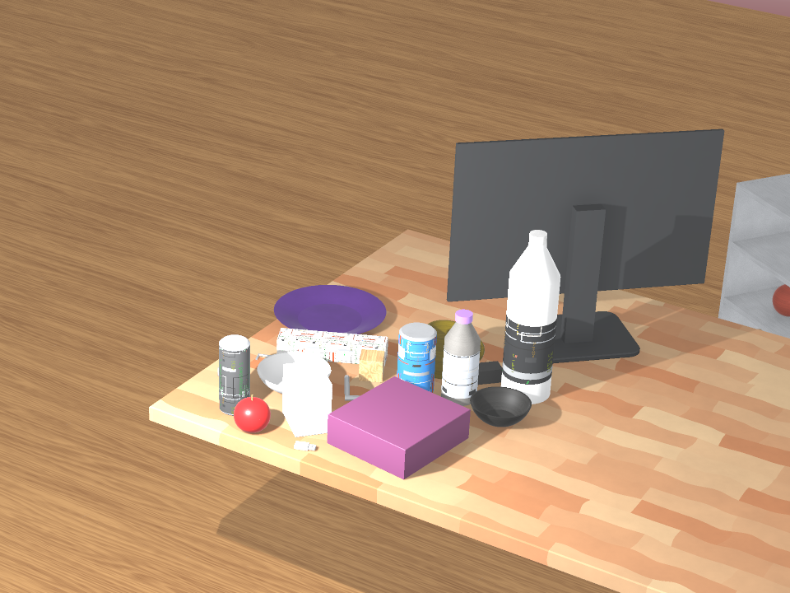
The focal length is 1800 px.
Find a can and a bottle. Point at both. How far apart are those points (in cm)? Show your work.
Can: pixel (234, 371), depth ≈ 305.0 cm
Bottle: pixel (532, 320), depth ≈ 309.3 cm
Difference in the image plane ≈ 51.5 cm
Depth difference = 309.3 - 305.0 = 4.3 cm
Total distance = √(difference in the image plane² + depth difference²) = √(51.5² + 4.3²) = 51.7 cm
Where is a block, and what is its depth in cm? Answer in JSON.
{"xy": [490, 372], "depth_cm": 321.6}
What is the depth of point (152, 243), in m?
5.20
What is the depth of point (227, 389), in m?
3.07
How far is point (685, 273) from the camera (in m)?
3.38
